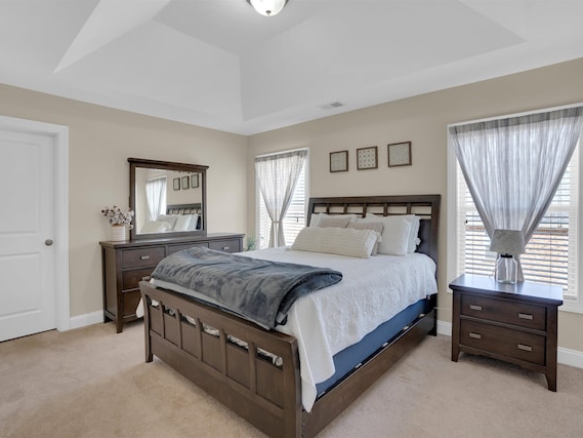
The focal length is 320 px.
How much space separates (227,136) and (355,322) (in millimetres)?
3953

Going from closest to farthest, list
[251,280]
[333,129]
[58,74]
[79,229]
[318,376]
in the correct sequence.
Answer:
[318,376]
[251,280]
[58,74]
[79,229]
[333,129]

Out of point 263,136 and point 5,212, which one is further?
point 263,136

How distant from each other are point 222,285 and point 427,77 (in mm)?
2700

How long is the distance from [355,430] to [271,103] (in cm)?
345

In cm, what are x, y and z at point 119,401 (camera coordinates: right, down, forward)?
(-120, 126, 220)

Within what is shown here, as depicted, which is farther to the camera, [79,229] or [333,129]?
[333,129]

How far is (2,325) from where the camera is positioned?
3.17 m

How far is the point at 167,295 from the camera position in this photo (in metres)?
2.46

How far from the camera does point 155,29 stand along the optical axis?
2959 mm

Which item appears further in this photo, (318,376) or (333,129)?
(333,129)

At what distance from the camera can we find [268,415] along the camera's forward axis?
177 cm

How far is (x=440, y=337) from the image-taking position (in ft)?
11.0

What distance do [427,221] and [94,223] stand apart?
3751 mm

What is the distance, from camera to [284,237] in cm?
493

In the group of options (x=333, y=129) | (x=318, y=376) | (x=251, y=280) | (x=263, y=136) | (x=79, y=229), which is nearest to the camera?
(x=318, y=376)

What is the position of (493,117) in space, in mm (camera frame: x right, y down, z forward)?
(1901, -958, 3107)

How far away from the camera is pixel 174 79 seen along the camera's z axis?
353 centimetres

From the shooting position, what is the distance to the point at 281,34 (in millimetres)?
3153

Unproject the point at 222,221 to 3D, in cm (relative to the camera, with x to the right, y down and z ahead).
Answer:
(-110, 3, 511)

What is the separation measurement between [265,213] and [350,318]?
11.4ft

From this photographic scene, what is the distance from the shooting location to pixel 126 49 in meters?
3.03

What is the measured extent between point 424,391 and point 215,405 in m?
1.49
